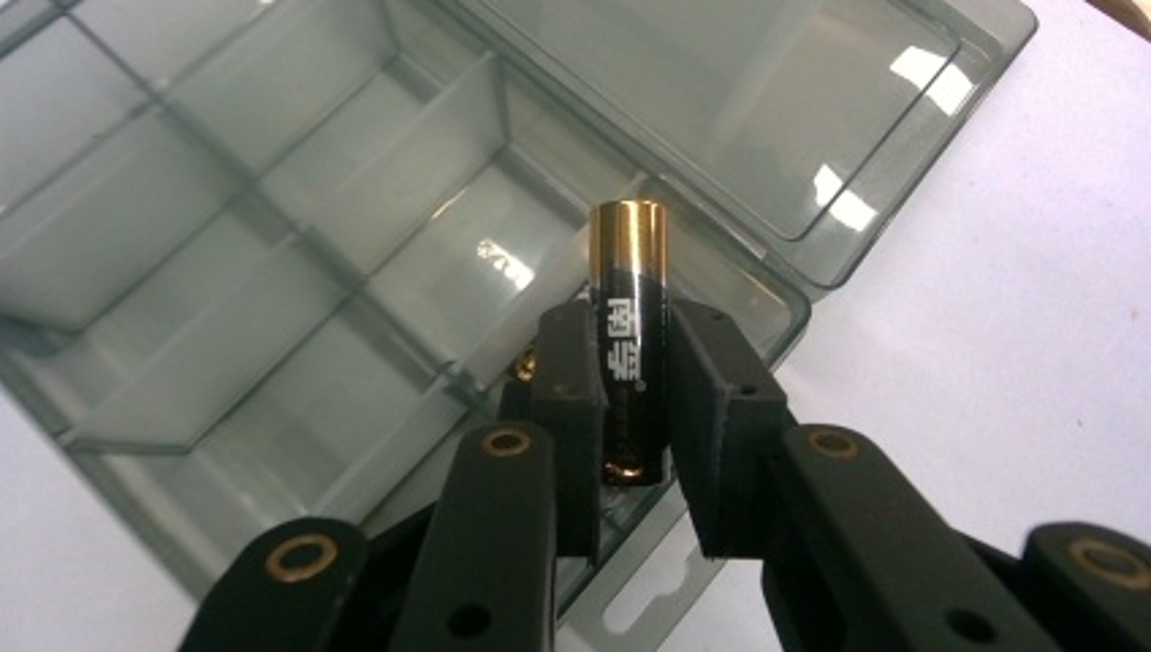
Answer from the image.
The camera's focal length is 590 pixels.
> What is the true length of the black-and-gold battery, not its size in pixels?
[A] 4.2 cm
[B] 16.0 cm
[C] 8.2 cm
A
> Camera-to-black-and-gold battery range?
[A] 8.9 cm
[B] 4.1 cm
A
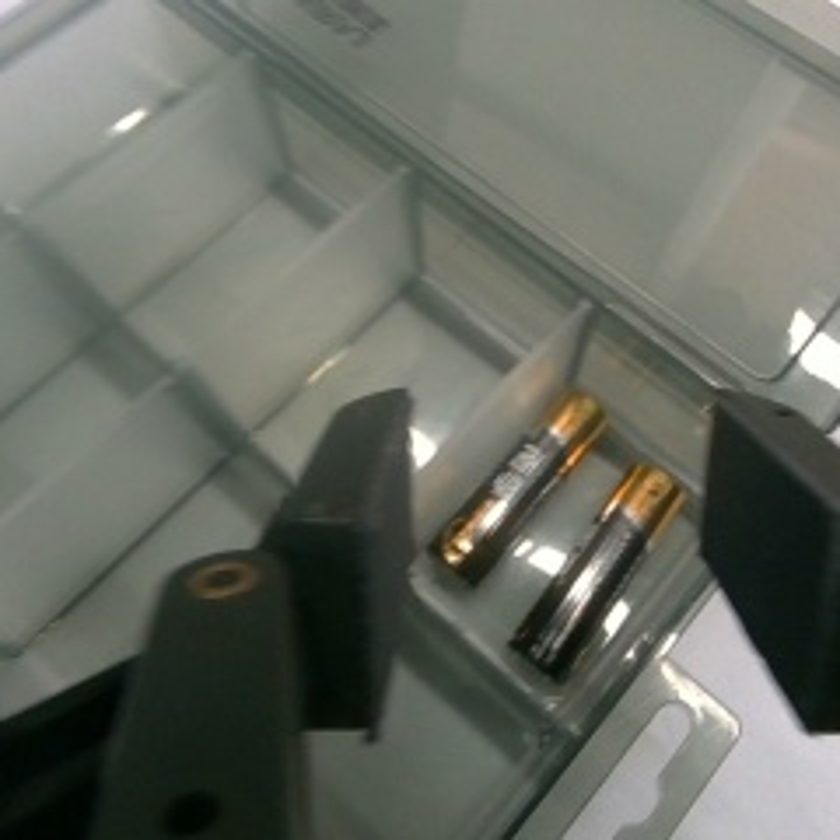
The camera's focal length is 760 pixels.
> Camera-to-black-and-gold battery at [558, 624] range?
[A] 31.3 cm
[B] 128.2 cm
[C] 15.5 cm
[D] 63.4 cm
C
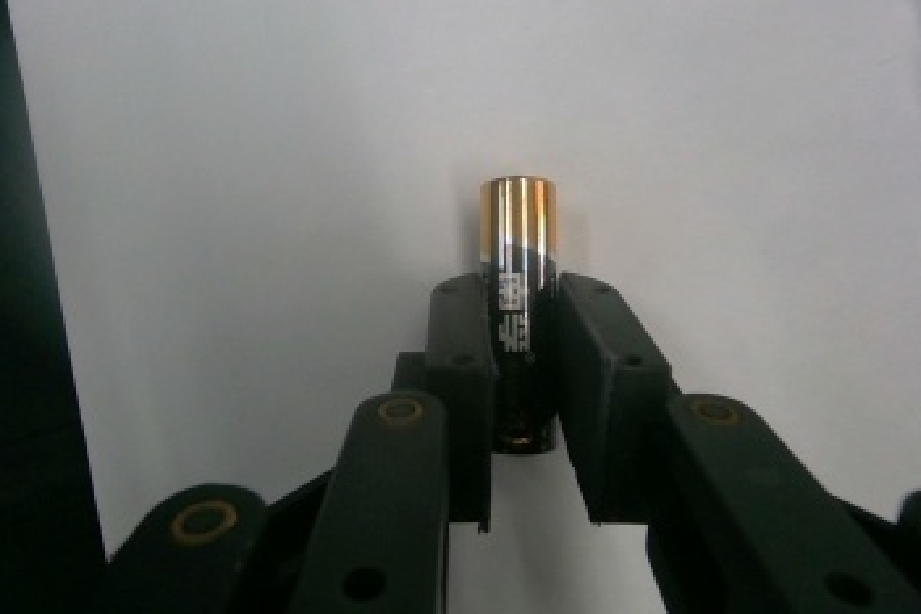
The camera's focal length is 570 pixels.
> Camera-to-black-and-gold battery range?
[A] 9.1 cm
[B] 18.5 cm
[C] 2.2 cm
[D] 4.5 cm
A
